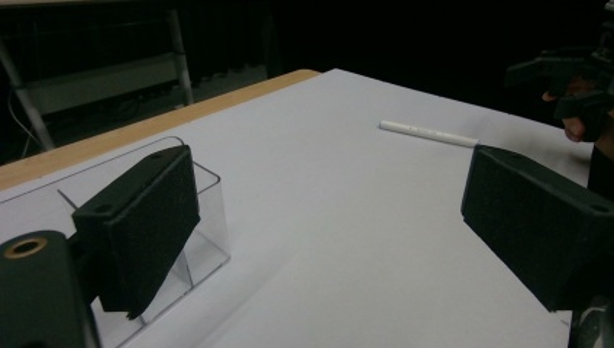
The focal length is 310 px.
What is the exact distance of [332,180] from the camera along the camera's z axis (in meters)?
0.38

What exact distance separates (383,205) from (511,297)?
0.466ft

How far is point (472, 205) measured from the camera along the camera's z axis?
0.317ft

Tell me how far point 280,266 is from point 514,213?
0.723ft

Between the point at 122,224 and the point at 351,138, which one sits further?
the point at 351,138

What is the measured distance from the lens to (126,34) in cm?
170.4

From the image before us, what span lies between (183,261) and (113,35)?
188.8 centimetres

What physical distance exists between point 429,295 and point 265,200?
186 mm

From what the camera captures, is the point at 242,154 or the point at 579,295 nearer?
the point at 579,295

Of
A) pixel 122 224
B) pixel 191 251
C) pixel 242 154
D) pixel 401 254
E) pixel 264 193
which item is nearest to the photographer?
pixel 122 224

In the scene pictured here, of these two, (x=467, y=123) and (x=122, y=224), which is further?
(x=467, y=123)

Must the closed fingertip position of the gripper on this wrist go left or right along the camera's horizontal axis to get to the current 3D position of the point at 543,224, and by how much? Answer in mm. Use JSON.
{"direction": "right", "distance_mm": 45}

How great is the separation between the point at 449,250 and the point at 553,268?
244mm

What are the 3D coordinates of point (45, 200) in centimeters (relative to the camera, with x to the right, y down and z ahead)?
(-16.6, 1.8, 19.8)

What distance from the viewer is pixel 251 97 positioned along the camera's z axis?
634mm

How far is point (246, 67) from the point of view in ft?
8.71

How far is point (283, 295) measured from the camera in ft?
0.82

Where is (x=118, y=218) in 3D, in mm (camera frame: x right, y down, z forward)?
(-38, 9, 62)

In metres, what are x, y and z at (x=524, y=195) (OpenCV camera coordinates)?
(0.055, 0.005, 0.078)

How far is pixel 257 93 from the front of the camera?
648 mm

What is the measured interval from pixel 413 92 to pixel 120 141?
53.9 centimetres

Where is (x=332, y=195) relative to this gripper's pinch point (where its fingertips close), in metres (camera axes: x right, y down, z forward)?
(0.020, 0.018, 0.248)

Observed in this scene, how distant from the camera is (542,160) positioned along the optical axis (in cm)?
43.8

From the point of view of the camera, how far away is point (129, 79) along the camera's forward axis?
168.6cm

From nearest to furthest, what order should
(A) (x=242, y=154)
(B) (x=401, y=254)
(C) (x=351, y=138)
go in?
(B) (x=401, y=254) < (A) (x=242, y=154) < (C) (x=351, y=138)

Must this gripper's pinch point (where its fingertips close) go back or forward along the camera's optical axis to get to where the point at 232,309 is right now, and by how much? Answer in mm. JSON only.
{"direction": "forward", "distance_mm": 127}

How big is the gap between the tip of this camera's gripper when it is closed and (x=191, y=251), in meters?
0.17
